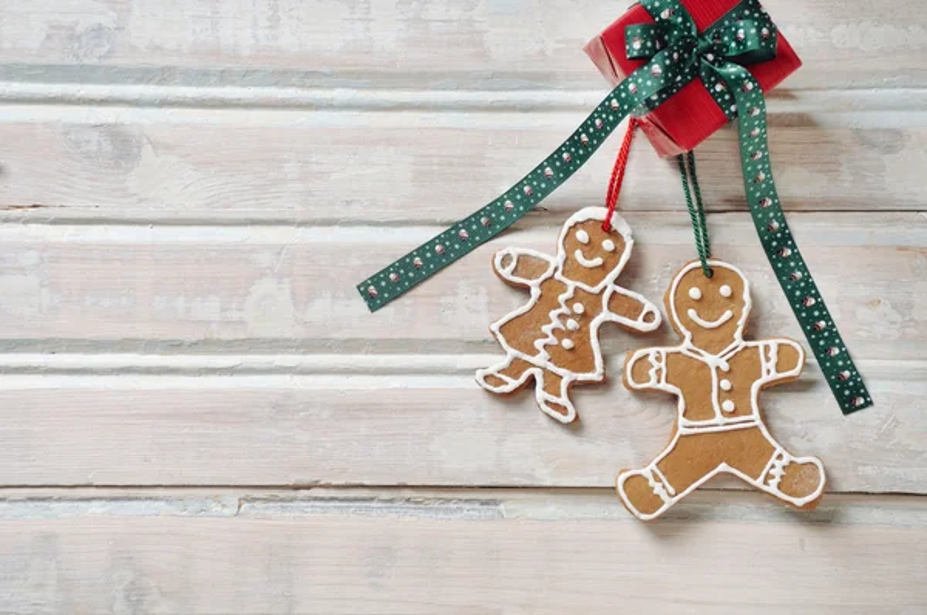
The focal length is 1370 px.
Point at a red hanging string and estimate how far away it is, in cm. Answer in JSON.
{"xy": [618, 173], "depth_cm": 55.5}
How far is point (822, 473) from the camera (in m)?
0.533
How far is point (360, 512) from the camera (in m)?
0.548
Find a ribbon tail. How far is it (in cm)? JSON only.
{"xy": [787, 246], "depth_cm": 54.5}
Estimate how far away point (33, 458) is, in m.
0.546
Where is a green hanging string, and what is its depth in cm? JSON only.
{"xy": [696, 210], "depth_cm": 55.9}
